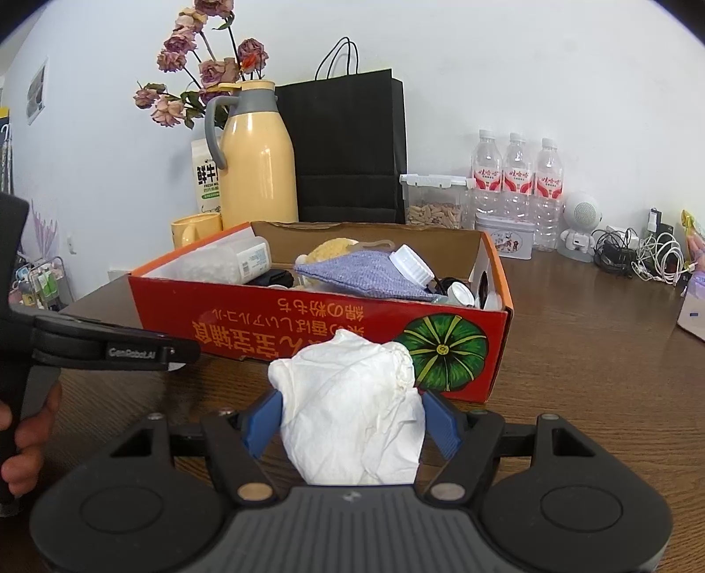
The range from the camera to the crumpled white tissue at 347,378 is 13.1 cm.
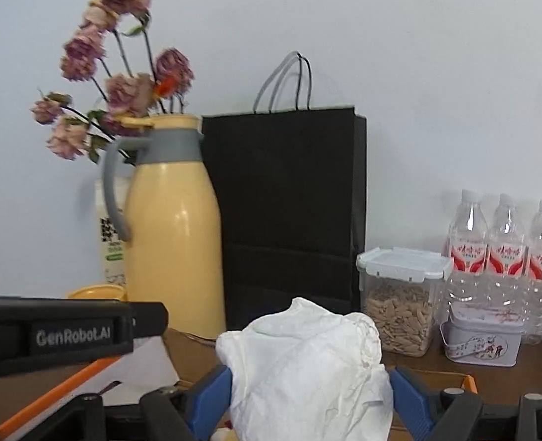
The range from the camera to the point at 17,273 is 103.3 cm.
